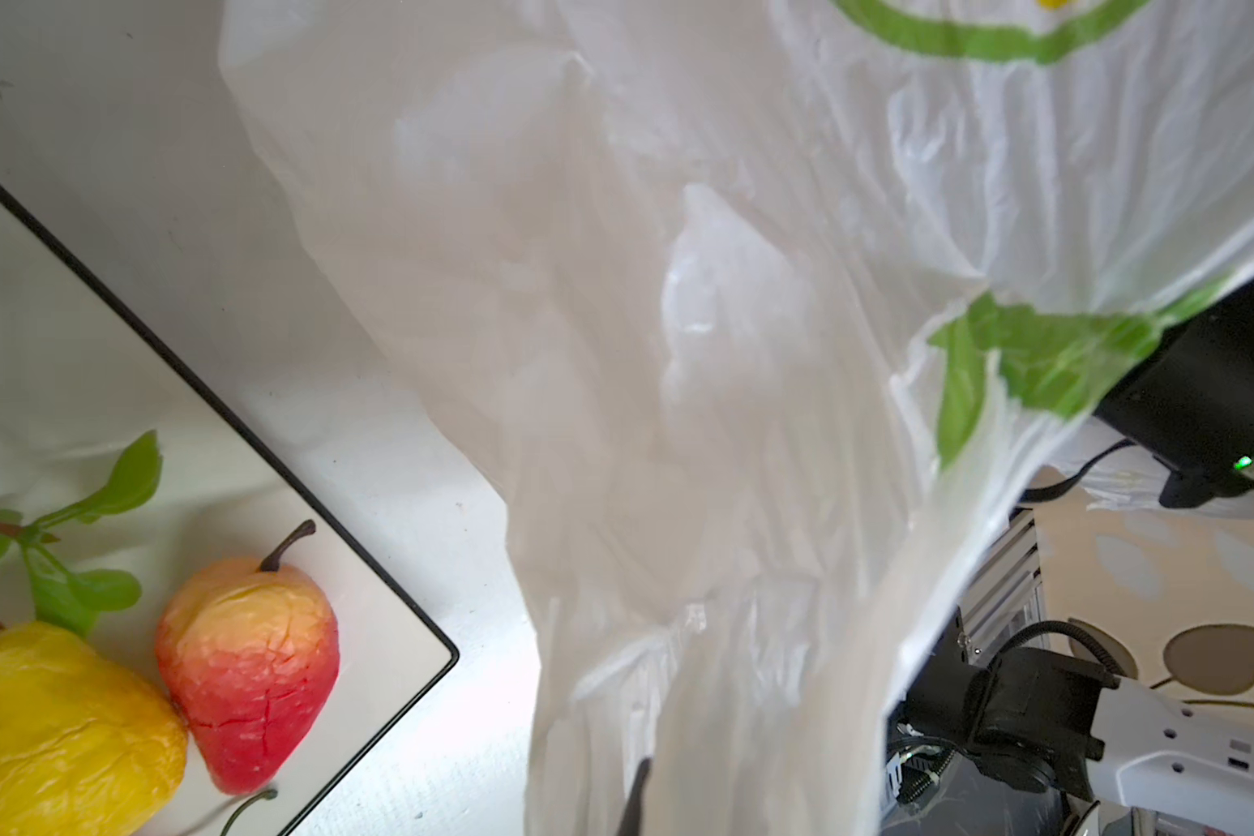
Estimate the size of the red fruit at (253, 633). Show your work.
True span ≈ 6.1 cm
Edge pixels: (220, 562), (302, 738)
Span in pixels = √((302 − 220)² + (738 − 562)²) = 194 px
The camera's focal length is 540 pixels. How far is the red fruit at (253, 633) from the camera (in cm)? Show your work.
Depth = focal length × true span / span in pixels = 540 × 6.1 / 194 = 17.0 cm
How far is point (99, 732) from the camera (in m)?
0.152
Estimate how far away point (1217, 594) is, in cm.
55.0
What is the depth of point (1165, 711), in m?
0.338
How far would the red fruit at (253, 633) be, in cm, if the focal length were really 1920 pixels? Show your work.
Depth = focal length × true span / span in pixels = 1920 × 6.1 / 194 = 60.4 cm
